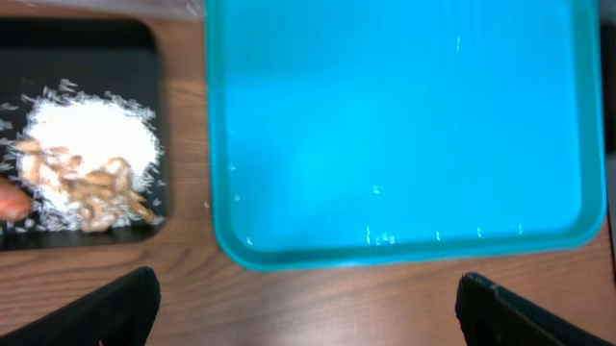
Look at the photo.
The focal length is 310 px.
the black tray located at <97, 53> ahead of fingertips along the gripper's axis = 0.237 m
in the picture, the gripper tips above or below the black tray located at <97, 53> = Below
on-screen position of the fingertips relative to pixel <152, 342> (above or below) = Above
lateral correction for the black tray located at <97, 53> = Left
